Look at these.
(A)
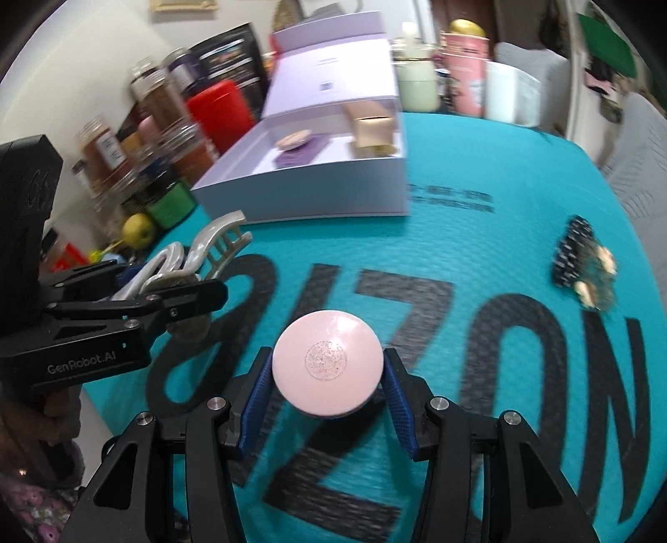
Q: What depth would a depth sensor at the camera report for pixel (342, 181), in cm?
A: around 20.6 centimetres
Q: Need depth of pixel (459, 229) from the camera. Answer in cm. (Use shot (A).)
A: around 19.6 centimetres
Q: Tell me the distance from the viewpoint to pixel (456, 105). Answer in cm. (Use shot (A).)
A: around 36.0 centimetres
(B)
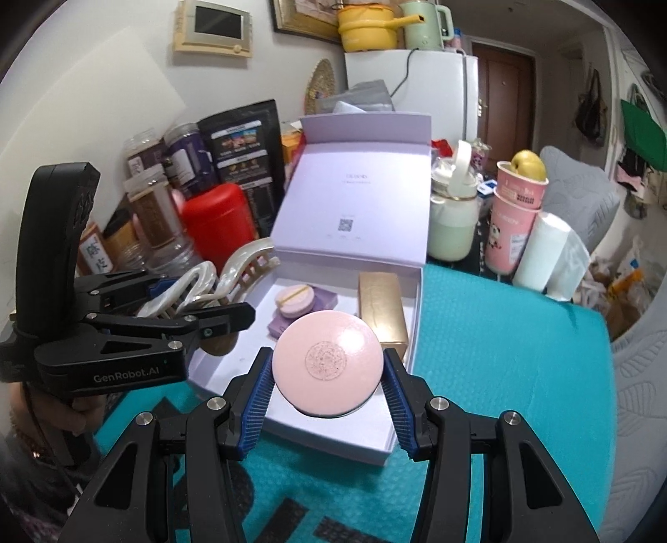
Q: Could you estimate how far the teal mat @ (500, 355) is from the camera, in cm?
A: around 25.1 centimetres
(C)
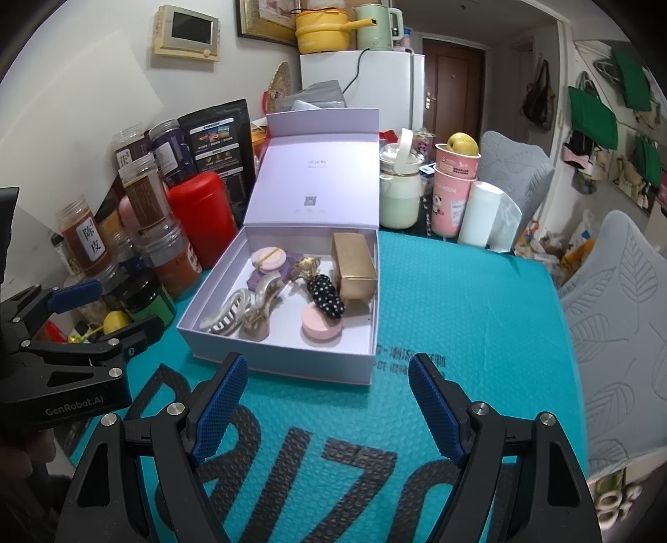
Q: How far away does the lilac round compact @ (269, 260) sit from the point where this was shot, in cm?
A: around 38.0 centimetres
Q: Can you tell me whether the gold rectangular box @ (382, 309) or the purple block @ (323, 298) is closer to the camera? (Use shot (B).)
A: the gold rectangular box
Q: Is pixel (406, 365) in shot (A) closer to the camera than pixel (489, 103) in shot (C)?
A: yes
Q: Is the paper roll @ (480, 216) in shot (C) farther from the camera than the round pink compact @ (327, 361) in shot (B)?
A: yes
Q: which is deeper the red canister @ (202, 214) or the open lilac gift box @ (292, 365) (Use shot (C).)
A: the red canister
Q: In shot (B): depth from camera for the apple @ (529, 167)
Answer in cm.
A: around 24.0 centimetres
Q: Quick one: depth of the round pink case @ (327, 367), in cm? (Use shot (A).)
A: around 10.4 centimetres
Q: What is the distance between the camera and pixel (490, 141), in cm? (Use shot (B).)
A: around 264.2 centimetres
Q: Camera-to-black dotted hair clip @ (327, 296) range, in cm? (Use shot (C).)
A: around 29.9 centimetres
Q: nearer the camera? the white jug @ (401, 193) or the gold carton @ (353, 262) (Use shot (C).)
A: the gold carton
